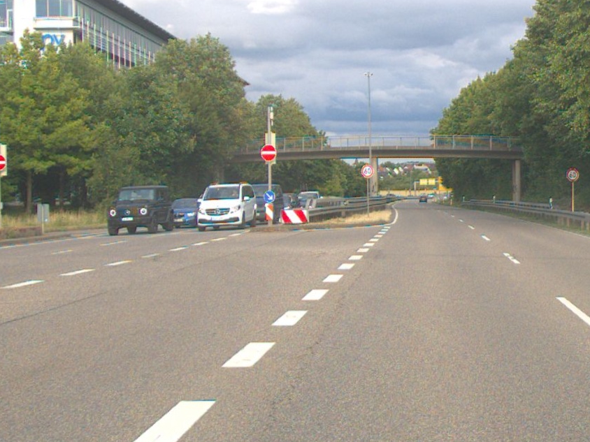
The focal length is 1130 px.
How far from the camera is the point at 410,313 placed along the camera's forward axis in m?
14.1

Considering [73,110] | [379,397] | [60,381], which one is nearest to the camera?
[379,397]

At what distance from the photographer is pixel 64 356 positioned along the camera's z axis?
1091cm

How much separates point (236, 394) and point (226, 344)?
287 centimetres

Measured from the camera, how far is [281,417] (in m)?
7.74

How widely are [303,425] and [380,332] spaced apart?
4.63 m

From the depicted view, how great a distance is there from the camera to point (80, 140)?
265 ft

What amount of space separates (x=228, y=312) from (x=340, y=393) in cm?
614

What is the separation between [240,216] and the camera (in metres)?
47.9

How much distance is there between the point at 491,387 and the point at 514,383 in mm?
260

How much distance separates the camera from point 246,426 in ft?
24.7

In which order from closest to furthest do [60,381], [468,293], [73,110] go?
1. [60,381]
2. [468,293]
3. [73,110]

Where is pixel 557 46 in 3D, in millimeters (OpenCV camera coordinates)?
(11186, -7125, 47245)

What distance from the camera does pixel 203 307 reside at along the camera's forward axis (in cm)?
1534

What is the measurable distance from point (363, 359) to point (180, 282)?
31.5ft

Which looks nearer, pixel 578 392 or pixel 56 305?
pixel 578 392

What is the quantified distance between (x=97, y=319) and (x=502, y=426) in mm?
7810

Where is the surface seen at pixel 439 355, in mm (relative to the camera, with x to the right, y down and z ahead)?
(1352, 1209, 10562)

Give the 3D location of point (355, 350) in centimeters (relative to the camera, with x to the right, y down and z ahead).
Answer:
(58, 119, 1089)

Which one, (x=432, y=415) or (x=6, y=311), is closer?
(x=432, y=415)

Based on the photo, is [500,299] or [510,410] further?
[500,299]

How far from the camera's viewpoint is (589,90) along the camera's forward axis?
46.3 meters

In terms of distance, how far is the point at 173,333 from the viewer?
1246 centimetres
